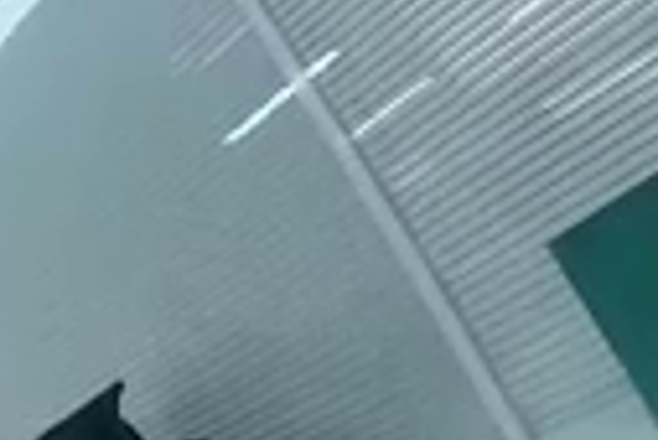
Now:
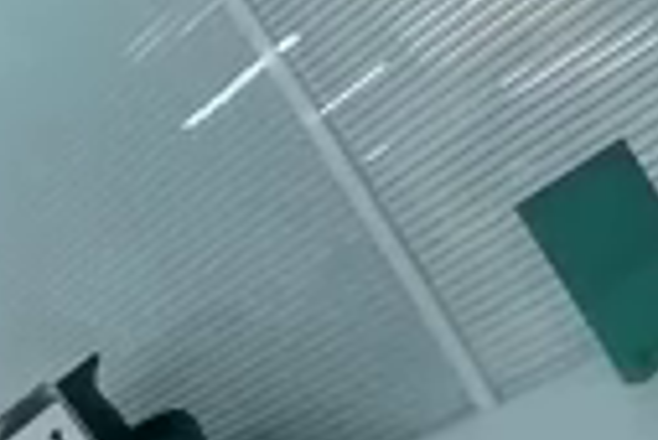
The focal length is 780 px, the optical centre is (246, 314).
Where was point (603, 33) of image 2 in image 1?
[644, 59]
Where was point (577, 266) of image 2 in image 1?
[610, 305]
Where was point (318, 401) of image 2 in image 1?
[347, 432]
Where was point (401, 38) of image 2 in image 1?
[437, 61]
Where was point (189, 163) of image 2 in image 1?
[219, 187]
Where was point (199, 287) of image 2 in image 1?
[228, 312]
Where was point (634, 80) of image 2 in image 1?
out of view
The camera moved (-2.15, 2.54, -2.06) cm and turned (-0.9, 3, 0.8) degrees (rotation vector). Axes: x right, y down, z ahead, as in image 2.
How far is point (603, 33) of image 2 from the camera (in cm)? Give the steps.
In image 1: (644, 59)
Lens distortion: too large to triangulate
Depth ~ 104.3 cm
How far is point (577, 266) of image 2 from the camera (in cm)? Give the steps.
In image 1: (610, 305)
Lens distortion: too large to triangulate
Depth ~ 88.5 cm
